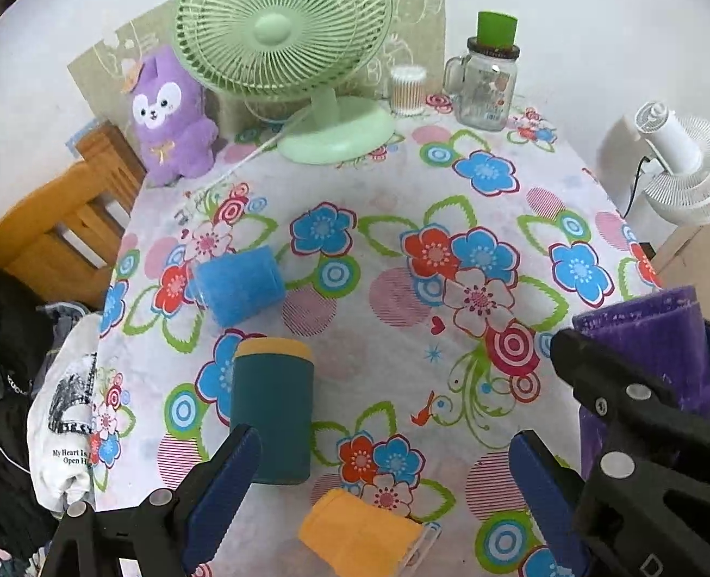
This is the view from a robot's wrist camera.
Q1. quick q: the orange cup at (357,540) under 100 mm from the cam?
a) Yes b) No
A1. b

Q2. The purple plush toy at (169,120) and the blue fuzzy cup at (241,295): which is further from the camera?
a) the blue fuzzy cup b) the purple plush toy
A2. b

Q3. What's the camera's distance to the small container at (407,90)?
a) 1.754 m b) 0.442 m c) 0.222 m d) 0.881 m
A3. b

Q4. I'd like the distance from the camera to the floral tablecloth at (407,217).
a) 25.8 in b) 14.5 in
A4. b

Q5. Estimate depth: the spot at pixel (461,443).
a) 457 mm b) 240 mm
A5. b

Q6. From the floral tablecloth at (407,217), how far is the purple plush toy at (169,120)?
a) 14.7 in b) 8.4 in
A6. a

